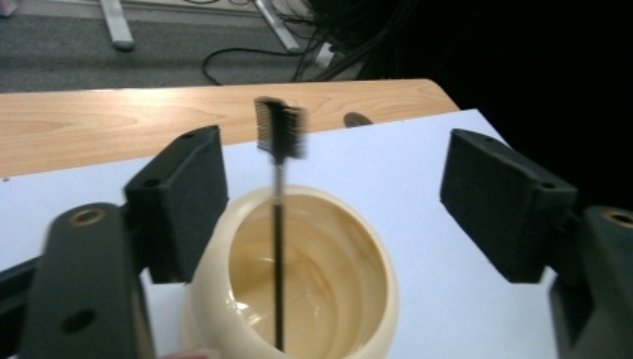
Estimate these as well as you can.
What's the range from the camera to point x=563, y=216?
7.7 centimetres

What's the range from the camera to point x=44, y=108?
27.1 centimetres

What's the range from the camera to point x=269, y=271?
23.3 centimetres

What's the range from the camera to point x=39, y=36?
111.7 centimetres

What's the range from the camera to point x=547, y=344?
30.6 centimetres

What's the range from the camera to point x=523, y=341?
29.8 centimetres

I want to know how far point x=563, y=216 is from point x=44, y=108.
35.6 centimetres

